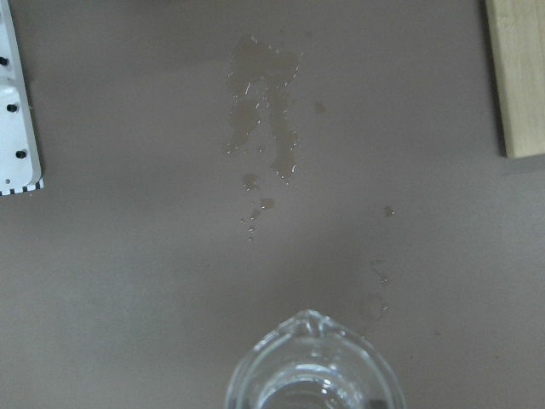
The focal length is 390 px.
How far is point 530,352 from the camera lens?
0.452 meters

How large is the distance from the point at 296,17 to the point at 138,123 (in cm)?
23.4

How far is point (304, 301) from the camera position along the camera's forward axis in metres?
0.487

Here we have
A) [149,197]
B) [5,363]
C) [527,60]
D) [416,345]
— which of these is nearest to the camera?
[527,60]

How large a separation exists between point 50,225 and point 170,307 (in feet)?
0.647

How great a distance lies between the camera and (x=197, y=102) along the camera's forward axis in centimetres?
48.8

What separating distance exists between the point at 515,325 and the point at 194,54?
0.497m

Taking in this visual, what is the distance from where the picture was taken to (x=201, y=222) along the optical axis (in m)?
0.498

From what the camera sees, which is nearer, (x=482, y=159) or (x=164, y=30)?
(x=482, y=159)

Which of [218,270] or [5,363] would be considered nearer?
[218,270]

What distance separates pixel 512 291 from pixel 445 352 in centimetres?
10.4

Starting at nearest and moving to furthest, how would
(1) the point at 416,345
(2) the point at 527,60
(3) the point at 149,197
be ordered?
(2) the point at 527,60 < (1) the point at 416,345 < (3) the point at 149,197

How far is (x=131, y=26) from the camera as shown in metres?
0.493

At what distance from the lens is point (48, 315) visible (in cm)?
53.9

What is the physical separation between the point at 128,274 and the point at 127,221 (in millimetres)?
71

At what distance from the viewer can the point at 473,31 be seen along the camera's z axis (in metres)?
0.436

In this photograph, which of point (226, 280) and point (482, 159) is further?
point (226, 280)

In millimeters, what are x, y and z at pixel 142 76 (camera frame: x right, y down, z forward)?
(-165, -160, 495)

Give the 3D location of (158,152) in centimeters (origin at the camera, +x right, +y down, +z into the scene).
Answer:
(-14.5, -6.4, 50.0)

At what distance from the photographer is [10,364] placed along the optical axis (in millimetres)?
554

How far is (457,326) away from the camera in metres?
0.462

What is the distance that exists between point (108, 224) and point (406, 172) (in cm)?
38.1

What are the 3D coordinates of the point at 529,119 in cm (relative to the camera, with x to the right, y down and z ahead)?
(27.3, -8.9, 41.9)
